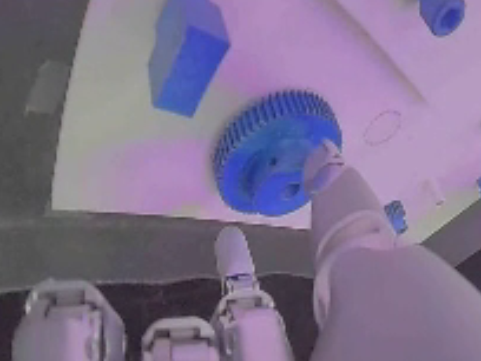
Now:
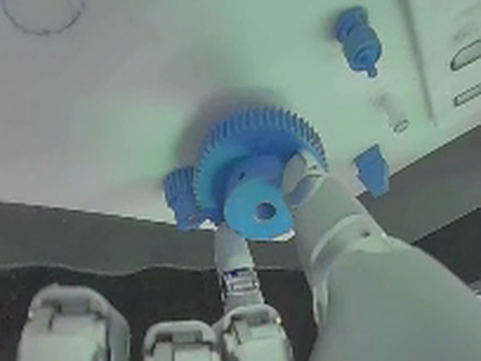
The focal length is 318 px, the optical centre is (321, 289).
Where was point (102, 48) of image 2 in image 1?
[391, 145]
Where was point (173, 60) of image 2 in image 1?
[415, 148]
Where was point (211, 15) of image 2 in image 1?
[438, 128]
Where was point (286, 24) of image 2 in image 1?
[465, 125]
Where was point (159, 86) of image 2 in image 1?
[404, 160]
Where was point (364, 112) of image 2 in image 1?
out of view
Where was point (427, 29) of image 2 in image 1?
out of view
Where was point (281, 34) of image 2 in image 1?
[462, 129]
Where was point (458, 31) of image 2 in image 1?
out of view
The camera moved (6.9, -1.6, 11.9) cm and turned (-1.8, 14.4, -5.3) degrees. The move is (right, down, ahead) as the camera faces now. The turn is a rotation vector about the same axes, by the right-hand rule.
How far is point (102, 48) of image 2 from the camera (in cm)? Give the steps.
Same point in image 1: (391, 145)
Lens distortion: too large to triangulate
Depth by eye ≈ 7.3 cm
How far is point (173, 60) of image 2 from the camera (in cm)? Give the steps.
Same point in image 1: (415, 148)
Lens distortion: too large to triangulate
Depth by eye ≈ 9.1 cm
